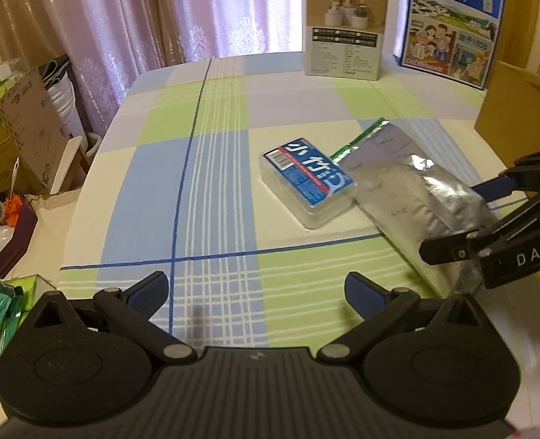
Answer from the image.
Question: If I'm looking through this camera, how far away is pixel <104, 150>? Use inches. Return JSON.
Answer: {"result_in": 12.2}

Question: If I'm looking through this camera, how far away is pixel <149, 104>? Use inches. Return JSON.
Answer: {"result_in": 14.8}

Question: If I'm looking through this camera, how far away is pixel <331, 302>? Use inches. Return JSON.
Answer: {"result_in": 7.7}

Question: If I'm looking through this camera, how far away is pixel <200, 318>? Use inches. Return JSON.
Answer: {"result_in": 7.4}

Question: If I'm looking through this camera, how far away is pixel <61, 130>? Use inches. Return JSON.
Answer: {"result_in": 33.6}

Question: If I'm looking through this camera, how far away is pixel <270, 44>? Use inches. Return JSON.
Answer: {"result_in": 45.4}

